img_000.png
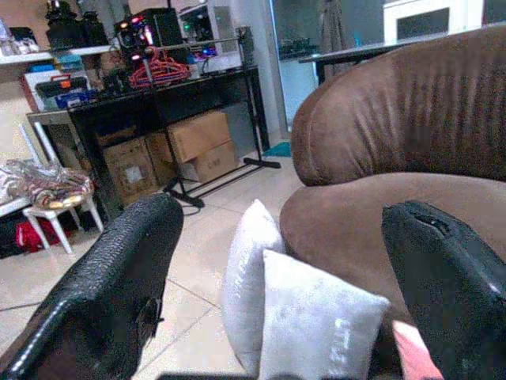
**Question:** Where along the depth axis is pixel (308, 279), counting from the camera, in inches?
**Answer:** Approx. 23.7 inches

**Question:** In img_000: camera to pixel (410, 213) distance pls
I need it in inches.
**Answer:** Approx. 3.4 inches

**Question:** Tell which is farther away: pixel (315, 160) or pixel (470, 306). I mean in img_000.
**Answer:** Pixel (315, 160)

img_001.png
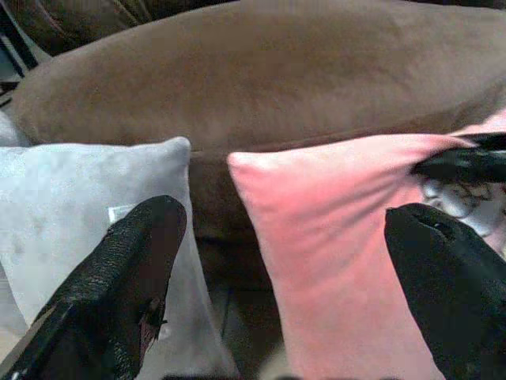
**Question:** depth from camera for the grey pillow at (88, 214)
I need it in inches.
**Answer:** Approx. 10.7 inches

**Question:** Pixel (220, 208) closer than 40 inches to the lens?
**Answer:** Yes

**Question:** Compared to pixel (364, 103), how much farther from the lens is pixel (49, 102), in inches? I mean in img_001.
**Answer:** Approx. 4.0 inches

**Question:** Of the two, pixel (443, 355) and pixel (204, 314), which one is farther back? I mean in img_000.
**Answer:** Pixel (204, 314)

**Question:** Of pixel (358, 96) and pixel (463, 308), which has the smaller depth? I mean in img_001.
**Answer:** Pixel (463, 308)

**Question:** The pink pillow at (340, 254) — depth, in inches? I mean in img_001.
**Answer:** Approx. 11.0 inches

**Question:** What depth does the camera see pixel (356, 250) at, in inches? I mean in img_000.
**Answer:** Approx. 25.3 inches

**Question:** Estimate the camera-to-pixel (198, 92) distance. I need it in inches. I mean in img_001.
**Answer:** Approx. 13.4 inches

